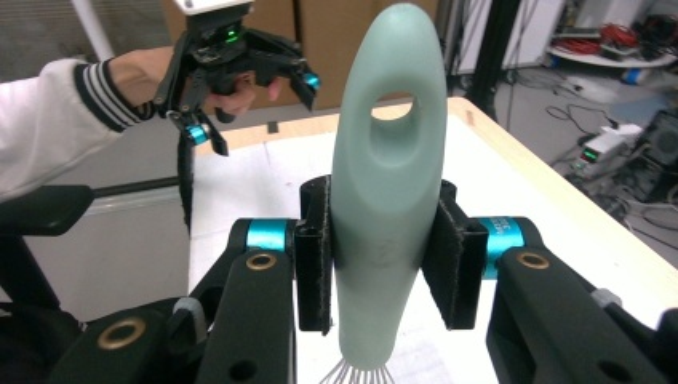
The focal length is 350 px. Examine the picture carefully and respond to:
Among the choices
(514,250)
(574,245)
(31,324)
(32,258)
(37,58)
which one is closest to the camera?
(514,250)

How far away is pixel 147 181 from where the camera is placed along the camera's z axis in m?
1.505

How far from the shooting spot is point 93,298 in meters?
1.103

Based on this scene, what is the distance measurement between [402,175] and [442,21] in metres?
2.390

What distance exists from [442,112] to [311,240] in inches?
1.52

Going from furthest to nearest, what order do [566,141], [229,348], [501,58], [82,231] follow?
[566,141] → [501,58] → [82,231] → [229,348]

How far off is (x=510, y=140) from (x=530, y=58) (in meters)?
2.135

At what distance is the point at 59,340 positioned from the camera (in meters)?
0.459

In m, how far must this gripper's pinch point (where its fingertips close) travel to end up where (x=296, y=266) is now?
0.039

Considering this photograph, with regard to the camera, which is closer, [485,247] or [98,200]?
[485,247]

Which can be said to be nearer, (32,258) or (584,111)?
(32,258)

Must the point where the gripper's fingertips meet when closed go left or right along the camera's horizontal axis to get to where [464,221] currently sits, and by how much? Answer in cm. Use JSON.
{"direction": "right", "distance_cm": 2.0}

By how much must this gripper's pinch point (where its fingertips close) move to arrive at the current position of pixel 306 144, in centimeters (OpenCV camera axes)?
(-6.8, -9.1, 51.6)

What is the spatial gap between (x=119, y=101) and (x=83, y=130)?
0.054m

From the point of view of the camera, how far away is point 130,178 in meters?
1.534

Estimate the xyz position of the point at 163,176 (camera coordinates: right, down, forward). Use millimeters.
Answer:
(-780, -65, 1544)

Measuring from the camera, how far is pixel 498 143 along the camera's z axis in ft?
2.125

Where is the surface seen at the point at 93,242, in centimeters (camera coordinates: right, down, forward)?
(-90.1, 18.8, 126.7)

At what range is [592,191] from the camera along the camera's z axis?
147.4 cm

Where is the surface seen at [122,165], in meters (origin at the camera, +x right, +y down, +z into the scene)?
(-1.010, -0.120, 1.611)

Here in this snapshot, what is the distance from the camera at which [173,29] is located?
5.477ft

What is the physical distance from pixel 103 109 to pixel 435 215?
1.338 ft

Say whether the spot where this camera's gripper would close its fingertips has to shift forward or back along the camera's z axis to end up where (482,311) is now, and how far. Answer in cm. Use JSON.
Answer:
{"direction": "forward", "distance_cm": 26.6}

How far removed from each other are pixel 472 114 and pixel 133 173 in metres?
1.467

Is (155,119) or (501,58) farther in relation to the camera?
(155,119)

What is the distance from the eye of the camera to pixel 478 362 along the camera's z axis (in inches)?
13.24

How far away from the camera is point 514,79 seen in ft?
7.514
